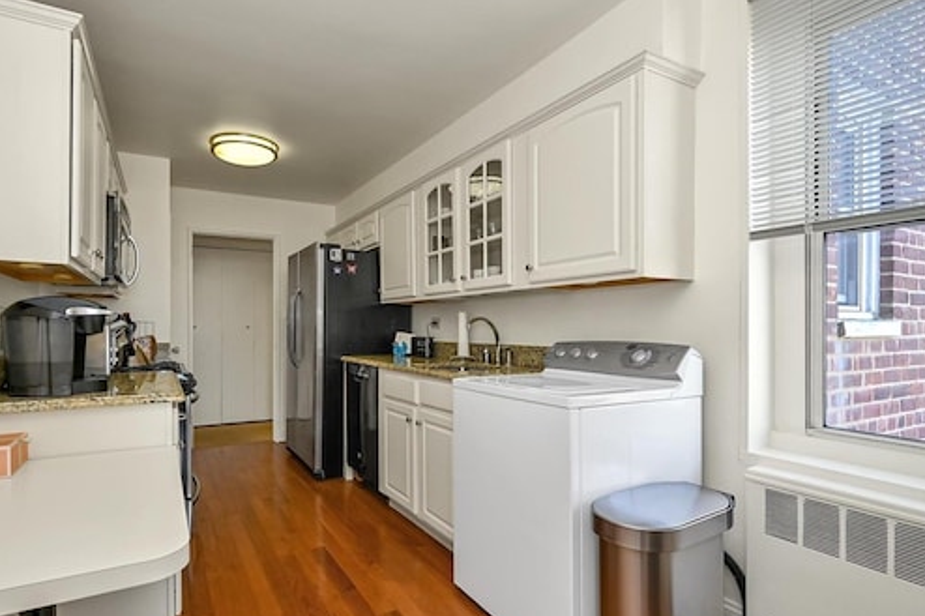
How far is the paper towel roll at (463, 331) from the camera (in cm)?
321.5
